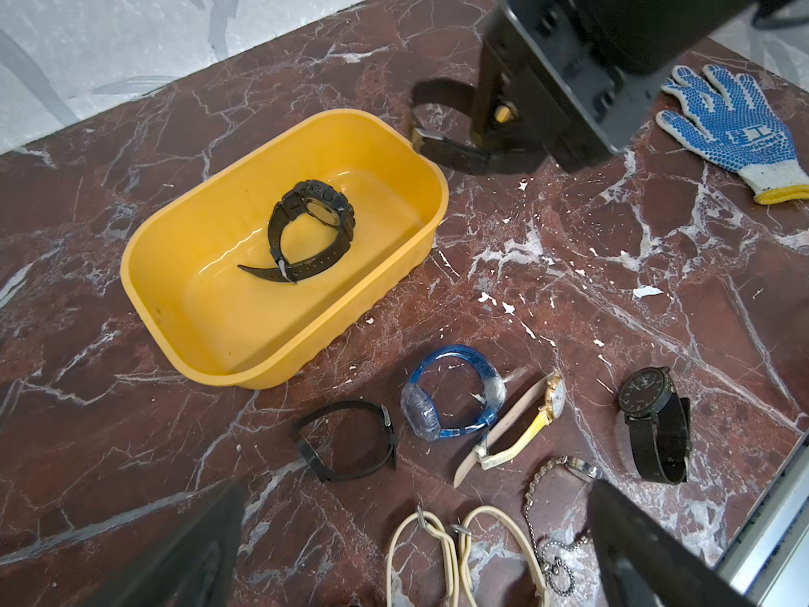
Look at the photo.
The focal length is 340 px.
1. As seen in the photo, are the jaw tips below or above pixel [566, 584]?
In the photo, the jaw tips are above pixel [566, 584].
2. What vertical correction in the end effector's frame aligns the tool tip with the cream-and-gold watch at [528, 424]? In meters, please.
You'd move 0.116 meters down.
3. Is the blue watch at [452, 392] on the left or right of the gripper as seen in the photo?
Pretty sure it's right.
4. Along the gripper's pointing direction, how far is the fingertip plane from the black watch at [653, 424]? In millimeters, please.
About 122 millimeters, forward only.
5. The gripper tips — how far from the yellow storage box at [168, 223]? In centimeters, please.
My estimate: 29.7 centimeters.
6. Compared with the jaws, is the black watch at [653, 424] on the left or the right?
Confirmed: right.
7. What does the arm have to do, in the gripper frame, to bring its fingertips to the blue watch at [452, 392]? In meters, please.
Move the gripper 0.029 meters right, 0.102 meters down and 0.162 meters forward.
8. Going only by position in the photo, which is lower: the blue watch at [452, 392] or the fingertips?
The fingertips are lower in the photo.
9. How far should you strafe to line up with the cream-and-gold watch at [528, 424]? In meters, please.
From here, 0.089 meters right.
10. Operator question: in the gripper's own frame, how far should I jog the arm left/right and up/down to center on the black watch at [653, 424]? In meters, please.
Go 0.171 meters right and 0.096 meters down.
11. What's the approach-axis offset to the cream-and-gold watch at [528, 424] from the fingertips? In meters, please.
It's 0.143 meters.
